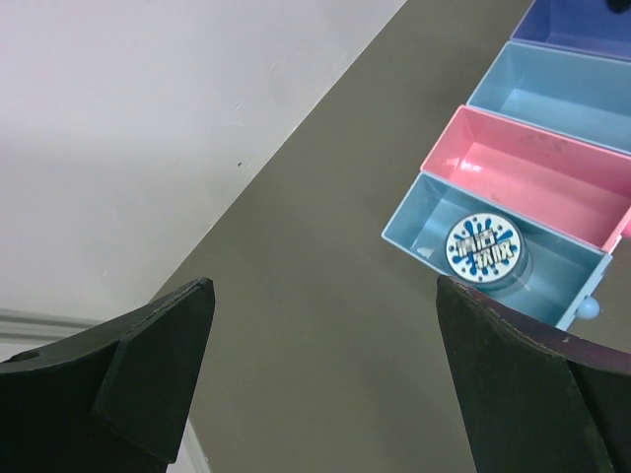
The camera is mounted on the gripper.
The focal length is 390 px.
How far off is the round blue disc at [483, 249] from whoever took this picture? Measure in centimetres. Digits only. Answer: 31.6
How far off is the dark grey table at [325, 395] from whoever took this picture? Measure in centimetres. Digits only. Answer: 43.0
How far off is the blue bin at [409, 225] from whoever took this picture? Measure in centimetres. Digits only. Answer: 39.6
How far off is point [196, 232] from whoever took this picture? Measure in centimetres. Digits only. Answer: 59.4
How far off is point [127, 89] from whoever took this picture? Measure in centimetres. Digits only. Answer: 41.3
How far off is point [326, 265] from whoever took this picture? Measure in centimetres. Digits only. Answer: 47.8
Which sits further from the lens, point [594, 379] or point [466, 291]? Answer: point [466, 291]
